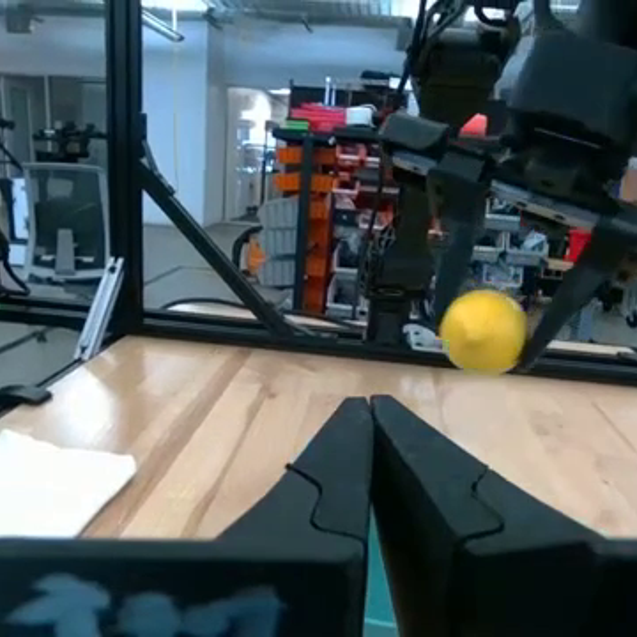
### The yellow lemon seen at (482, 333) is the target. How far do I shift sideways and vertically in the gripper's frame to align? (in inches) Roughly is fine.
3 in right; 2 in down

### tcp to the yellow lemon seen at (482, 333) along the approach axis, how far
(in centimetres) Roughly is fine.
about 16 cm

